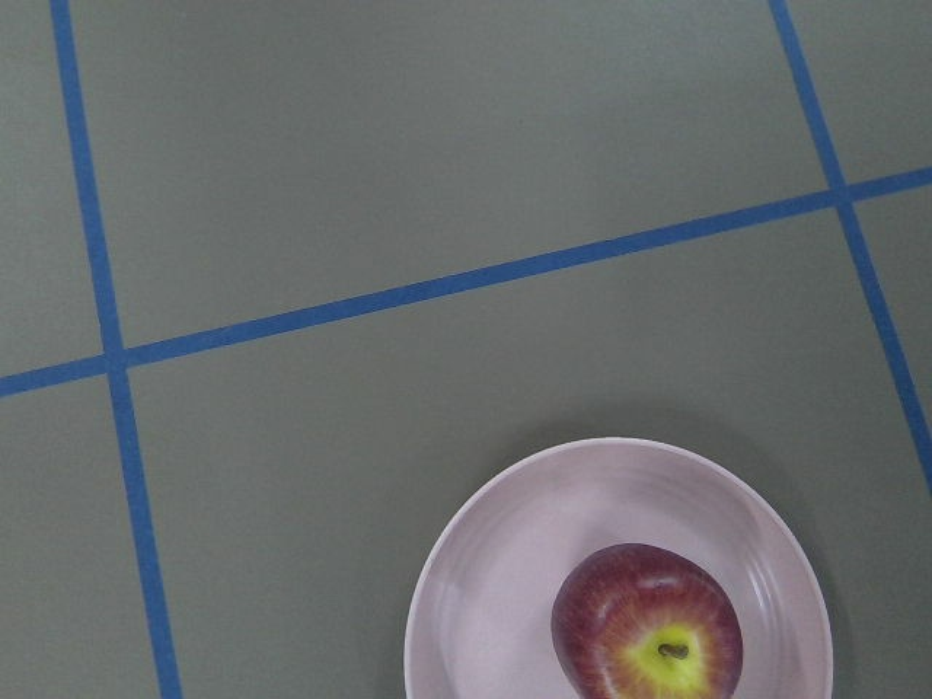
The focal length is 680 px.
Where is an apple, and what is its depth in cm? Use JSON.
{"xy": [645, 626], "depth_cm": 27.5}
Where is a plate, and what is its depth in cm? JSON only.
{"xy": [577, 498], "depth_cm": 34.7}
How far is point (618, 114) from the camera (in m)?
0.38
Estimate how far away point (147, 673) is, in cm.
33.4
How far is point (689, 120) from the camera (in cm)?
38.3
